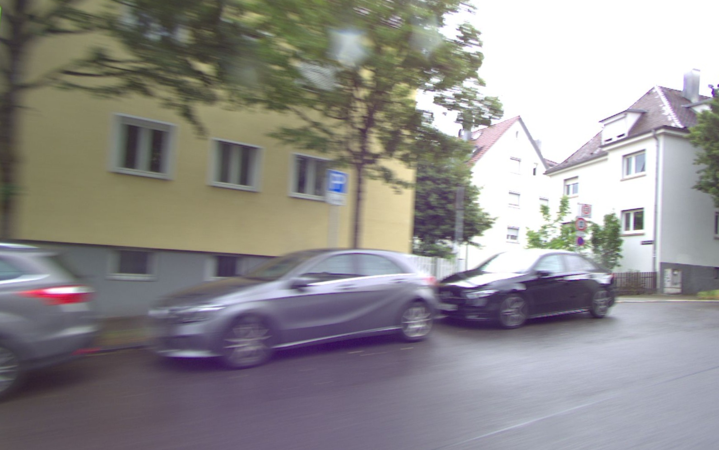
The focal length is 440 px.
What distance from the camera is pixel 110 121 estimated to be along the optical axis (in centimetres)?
1000

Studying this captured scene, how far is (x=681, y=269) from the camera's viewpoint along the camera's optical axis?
2037cm

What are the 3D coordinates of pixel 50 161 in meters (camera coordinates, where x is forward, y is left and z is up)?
(9.45, 6.27, 1.23)

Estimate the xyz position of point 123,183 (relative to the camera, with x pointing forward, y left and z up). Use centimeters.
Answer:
(1002, 513, 86)

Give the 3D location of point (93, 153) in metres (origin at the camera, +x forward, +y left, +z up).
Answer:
(9.81, 5.64, 1.45)

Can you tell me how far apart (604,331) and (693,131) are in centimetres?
1551

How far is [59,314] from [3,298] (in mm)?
472

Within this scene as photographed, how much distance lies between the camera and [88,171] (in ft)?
32.0

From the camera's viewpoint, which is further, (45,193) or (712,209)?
(712,209)

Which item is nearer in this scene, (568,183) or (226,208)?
(226,208)

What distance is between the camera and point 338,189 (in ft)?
29.4

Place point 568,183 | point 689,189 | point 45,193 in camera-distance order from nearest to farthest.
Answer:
point 45,193, point 689,189, point 568,183

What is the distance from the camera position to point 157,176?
34.0 ft

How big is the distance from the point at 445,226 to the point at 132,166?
9.55m

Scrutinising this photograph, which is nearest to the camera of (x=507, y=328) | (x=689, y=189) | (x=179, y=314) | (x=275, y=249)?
(x=179, y=314)

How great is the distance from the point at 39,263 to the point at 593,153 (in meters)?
27.6

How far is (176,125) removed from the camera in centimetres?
1055

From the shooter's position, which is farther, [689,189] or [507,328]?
[689,189]

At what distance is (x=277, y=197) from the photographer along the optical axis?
38.0 feet

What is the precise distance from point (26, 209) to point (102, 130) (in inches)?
82.8

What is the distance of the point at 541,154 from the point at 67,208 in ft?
121

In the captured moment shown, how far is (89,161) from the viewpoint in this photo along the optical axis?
975 centimetres

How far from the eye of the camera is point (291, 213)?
11759 millimetres
